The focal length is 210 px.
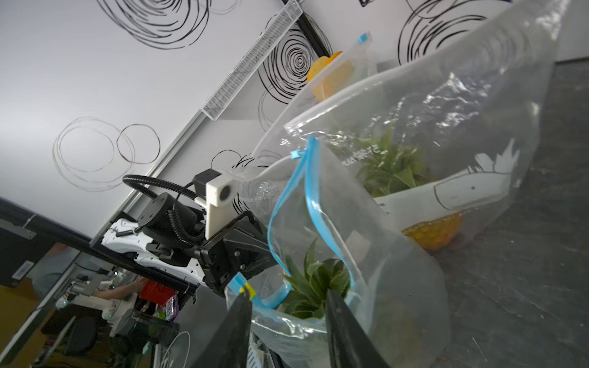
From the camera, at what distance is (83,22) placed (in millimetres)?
551

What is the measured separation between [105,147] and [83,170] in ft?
0.293

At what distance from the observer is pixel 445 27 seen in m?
0.497

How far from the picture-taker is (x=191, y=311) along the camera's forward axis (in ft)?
2.493

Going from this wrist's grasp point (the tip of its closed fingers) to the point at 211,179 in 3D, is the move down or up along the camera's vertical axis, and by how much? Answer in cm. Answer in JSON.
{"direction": "up", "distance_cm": 5.4}

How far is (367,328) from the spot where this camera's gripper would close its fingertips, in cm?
8.2

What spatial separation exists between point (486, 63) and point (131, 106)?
2.640ft

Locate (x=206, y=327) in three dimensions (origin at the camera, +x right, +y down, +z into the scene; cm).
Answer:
(-25.9, 42.6, 64.8)

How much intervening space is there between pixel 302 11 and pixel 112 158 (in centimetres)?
79.4

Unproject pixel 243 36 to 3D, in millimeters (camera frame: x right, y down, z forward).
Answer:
(-157, -475, 712)

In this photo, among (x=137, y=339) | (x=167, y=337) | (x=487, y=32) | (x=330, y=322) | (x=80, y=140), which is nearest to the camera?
(x=330, y=322)

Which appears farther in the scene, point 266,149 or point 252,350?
point 252,350

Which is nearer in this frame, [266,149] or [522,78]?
[522,78]

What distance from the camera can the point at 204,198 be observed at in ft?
0.879

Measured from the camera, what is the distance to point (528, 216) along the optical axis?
297 millimetres

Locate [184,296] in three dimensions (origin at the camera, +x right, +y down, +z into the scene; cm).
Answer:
(-44.7, 45.2, 88.0)

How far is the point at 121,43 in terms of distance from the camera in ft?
1.934

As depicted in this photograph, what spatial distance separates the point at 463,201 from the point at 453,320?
167mm

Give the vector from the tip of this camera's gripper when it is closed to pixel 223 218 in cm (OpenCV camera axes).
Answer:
(-9.5, -0.2, 20.3)

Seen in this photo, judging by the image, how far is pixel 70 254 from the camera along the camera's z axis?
0.752 meters

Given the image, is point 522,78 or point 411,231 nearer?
point 522,78

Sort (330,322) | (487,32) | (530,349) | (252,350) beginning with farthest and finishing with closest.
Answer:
(252,350)
(530,349)
(487,32)
(330,322)

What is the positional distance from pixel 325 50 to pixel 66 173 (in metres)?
0.950

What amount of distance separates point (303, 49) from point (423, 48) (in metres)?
0.421

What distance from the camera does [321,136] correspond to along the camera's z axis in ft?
0.876

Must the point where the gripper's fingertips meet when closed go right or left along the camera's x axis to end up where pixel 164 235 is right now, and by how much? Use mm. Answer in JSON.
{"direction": "left", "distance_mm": 183}

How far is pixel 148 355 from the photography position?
72.1cm
